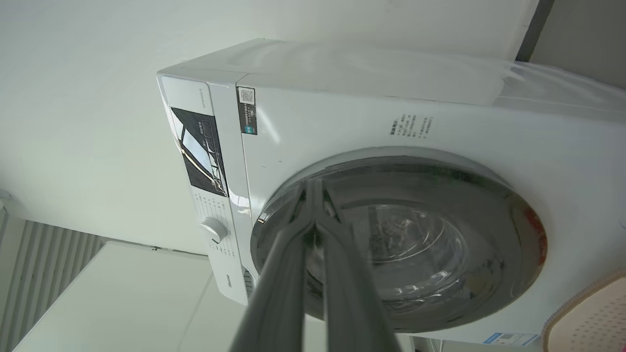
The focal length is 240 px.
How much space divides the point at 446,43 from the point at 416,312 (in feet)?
2.59

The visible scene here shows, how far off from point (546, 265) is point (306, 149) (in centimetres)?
49.1

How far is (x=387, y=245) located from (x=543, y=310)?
38.1cm

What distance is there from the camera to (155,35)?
0.91 m

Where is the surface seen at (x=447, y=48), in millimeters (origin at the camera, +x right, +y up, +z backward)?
(443, 407, -767)

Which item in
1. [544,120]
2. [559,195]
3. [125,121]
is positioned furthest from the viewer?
[125,121]

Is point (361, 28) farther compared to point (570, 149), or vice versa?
point (361, 28)

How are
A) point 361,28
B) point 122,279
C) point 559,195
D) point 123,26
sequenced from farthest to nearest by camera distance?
1. point 122,279
2. point 123,26
3. point 361,28
4. point 559,195

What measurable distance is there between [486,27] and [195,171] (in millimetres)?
917

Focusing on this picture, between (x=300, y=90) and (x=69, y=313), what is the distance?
172.6 cm

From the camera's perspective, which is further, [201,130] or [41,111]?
[41,111]

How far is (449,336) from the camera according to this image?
1.983 ft

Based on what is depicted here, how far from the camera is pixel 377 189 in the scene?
0.33 m

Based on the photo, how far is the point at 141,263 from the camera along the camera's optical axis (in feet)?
4.98

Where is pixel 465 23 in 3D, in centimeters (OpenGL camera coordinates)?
(47.7, 46.5, -72.1)

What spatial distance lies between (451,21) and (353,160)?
27.86 inches

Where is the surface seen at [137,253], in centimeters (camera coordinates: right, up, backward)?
(-115.7, -52.8, -158.2)

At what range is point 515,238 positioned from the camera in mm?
348

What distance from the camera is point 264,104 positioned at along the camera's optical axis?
0.33m

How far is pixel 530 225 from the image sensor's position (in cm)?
32.9

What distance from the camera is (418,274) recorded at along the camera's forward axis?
54.0 centimetres

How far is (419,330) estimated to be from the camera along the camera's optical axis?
54.3cm

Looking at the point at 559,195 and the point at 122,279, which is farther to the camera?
the point at 122,279
